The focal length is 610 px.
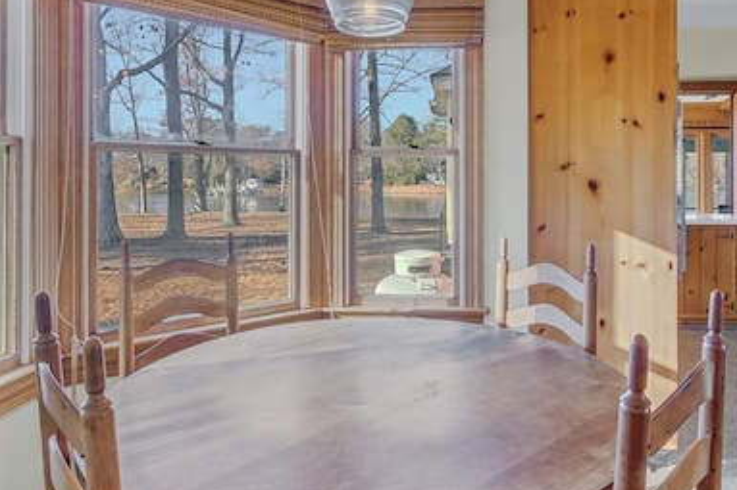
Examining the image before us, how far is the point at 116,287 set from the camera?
2375 millimetres

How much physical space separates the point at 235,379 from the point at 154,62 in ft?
4.65

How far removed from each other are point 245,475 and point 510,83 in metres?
2.06

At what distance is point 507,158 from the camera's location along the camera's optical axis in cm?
264

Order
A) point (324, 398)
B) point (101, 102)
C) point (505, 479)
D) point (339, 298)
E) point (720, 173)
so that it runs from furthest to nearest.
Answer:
point (720, 173), point (339, 298), point (101, 102), point (324, 398), point (505, 479)

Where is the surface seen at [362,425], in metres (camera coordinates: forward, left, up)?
(1.23, 0.01, -0.35)

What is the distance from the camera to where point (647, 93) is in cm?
256

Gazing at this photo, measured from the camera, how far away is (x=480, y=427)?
120 cm

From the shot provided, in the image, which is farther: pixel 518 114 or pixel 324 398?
pixel 518 114

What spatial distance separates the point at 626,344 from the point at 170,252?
1.98 meters

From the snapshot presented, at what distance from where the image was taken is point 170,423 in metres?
1.28

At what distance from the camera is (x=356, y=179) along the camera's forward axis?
2.78 m

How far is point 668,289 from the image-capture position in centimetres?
262

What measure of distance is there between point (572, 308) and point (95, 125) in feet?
6.82

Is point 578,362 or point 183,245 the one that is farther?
point 183,245

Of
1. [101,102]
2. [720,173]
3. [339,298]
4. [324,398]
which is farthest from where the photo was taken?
[720,173]

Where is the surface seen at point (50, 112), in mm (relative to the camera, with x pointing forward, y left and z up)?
(2087, 1034, 445)

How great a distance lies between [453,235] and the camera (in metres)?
2.80

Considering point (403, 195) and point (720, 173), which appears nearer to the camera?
point (403, 195)

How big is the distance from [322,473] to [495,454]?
0.30 metres

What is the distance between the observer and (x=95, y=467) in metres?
0.82

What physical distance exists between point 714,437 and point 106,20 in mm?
2284

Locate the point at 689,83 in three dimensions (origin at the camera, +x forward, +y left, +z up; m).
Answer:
(5.21, -2.95, 1.48)
